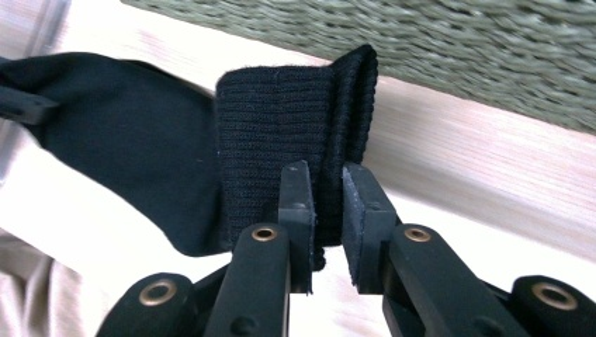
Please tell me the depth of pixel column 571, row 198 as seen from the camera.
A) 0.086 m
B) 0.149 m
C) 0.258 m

B)

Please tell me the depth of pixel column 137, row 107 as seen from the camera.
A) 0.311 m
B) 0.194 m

B)

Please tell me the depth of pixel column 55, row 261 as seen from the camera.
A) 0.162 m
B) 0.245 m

B)

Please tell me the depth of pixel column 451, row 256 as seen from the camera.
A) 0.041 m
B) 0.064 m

B)

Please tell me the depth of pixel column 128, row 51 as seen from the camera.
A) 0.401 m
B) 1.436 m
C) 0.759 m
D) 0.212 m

D)

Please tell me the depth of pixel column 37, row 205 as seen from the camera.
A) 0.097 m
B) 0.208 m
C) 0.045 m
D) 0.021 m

B)

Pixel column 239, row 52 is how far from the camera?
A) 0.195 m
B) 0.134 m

A)

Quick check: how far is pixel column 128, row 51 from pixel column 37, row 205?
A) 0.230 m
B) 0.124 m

B)

